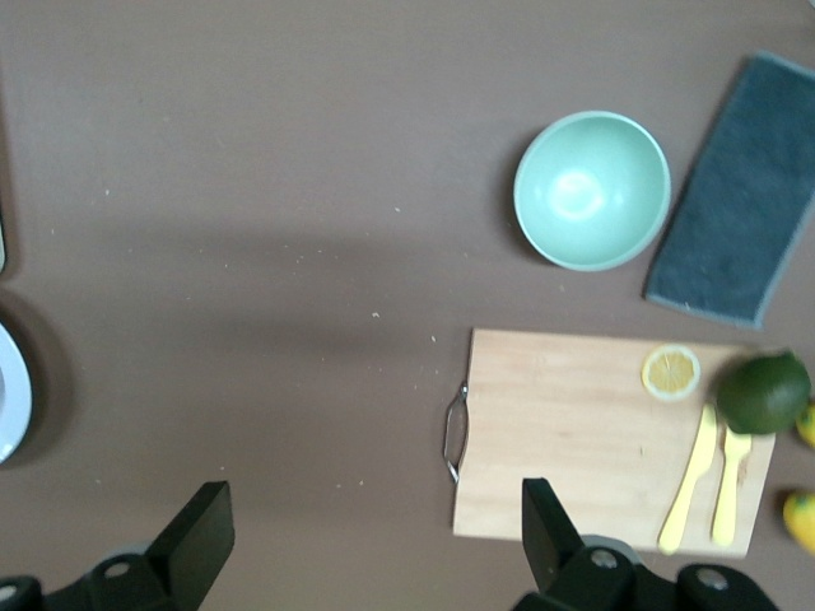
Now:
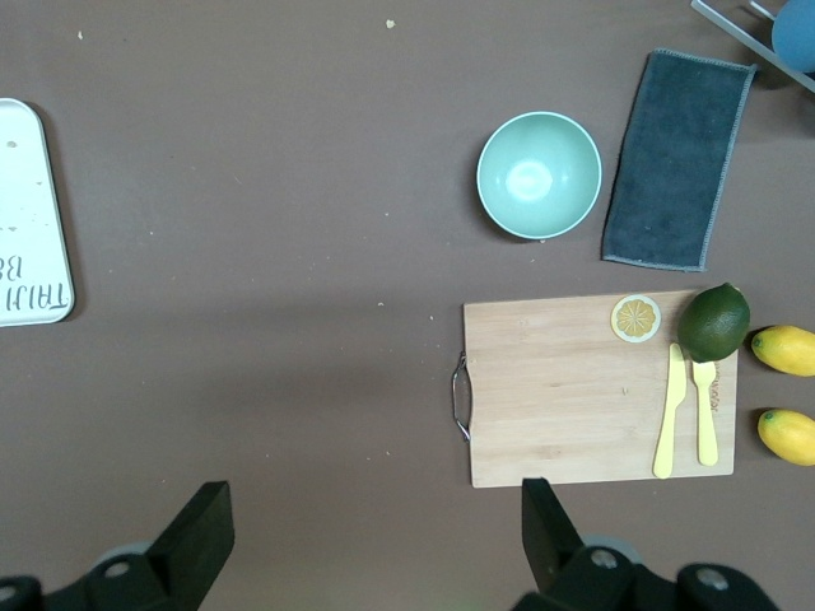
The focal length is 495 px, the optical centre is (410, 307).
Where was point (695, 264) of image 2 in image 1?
[750, 318]
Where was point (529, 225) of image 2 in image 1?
[565, 249]
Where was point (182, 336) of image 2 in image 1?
[135, 321]
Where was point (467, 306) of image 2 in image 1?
[478, 331]
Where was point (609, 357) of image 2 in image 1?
[632, 411]
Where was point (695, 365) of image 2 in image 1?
[729, 435]
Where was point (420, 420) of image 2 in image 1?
[404, 452]
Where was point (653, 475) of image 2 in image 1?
[658, 547]
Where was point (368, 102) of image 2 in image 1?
[393, 67]
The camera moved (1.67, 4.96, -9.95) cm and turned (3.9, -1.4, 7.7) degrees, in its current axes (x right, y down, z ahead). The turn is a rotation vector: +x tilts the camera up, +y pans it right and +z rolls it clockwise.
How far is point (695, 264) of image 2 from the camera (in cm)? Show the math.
Match in image 1: (750, 318)
Lens distortion: small
With the camera's turn undone = (750, 318) rotated by (-3.9, 1.4, -7.7) degrees = (769, 305)
Disparity in x = 769 - 695 = 74 px
Pixels from centre = 769 - 410 = 359 px
Depth = (focal length * move right - pixels from centre * move ahead) / disparity = (495 * 1.67 - 359 * (-9.95)) / 74 = (826.65 - (-3572.05)) / 74 = 4398.7 / 74 = 59.4 cm
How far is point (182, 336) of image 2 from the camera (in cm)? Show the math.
Match in image 1: (135, 321)
Lens distortion: small
With the camera's turn undone = (135, 321) rotated by (-3.9, 1.4, -7.7) degrees = (155, 390)
Disparity in y = 390 - 336 = 54 px
Pixels from centre = 390 - 307 = 83 px
Depth = (focal length * move down - pixels from centre * move ahead) / disparity = (495 * 4.96 - 83 * (-9.95)) / 54 = (2455.2 - (-825.85)) / 54 = 3281.05 / 54 = 60.8 cm
